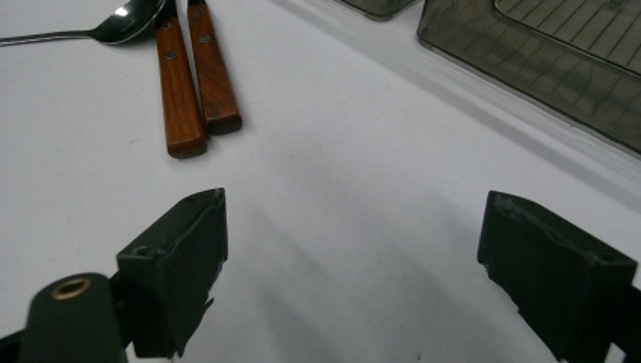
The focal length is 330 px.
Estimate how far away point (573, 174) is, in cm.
14.1
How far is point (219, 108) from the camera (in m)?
0.145
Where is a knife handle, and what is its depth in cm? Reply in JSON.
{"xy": [222, 120], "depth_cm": 14.3}
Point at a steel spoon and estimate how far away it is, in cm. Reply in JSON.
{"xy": [132, 17], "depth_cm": 17.9}
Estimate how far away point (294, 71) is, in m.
0.175
